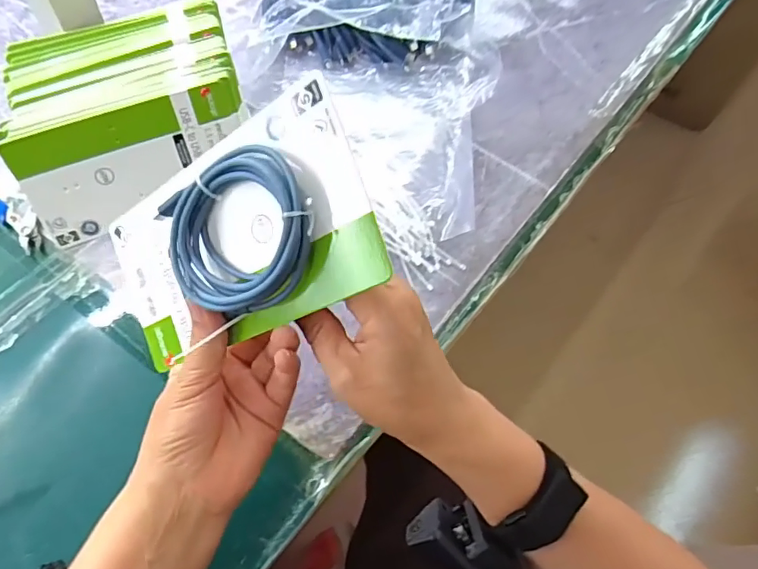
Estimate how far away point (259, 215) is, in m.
0.261
